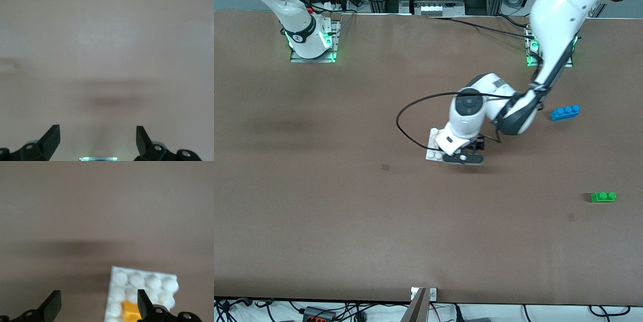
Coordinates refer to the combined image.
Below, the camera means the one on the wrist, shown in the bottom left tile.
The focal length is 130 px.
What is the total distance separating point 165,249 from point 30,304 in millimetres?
298

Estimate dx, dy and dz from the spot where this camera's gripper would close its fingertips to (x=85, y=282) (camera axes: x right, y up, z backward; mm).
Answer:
(-36, -17, -96)

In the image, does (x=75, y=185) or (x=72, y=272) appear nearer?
(x=75, y=185)

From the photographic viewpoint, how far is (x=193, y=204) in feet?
0.771

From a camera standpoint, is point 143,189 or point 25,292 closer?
point 143,189

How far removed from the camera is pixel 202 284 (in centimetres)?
25.4

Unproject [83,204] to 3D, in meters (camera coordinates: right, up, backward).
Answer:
(-0.045, 0.071, -0.241)

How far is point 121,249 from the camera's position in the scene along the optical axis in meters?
0.250

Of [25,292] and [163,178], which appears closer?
[163,178]

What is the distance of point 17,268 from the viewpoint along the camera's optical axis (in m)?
0.261

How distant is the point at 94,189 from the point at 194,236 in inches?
8.15

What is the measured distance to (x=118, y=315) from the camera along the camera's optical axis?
259 mm

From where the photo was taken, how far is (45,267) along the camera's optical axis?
10.19 inches

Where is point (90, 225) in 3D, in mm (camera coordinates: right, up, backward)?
(-34, 33, -246)

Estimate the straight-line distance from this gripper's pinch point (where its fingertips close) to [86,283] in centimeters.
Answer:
10.4

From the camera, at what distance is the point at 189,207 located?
236 mm

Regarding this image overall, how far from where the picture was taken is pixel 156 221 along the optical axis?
24.1cm

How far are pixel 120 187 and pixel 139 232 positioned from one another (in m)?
0.088

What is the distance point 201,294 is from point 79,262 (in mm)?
251

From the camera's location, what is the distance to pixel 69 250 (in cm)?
25.3

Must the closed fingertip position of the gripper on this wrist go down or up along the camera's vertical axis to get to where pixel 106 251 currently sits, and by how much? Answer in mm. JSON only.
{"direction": "up", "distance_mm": 47}

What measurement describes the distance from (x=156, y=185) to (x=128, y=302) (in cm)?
22.1

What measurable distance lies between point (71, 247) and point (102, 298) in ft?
0.400

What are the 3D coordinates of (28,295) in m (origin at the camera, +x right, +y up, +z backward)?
(-0.166, -0.109, -0.268)

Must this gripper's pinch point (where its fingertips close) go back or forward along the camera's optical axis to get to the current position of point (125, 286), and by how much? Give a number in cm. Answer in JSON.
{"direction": "forward", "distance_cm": 8.7}
